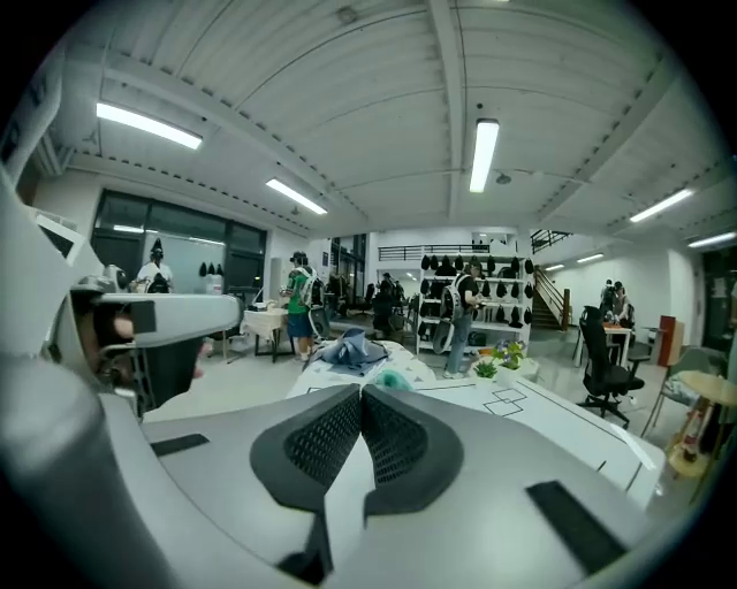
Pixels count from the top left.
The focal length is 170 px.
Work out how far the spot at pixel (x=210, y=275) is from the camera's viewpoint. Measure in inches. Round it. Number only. 93
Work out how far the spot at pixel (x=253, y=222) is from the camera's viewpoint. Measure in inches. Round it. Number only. 125
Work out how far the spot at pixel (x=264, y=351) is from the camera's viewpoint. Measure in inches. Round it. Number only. 103
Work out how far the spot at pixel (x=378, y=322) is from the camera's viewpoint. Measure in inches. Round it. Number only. 134
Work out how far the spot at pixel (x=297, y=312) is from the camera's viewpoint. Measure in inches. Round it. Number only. 87
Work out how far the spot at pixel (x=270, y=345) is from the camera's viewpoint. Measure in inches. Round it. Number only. 116
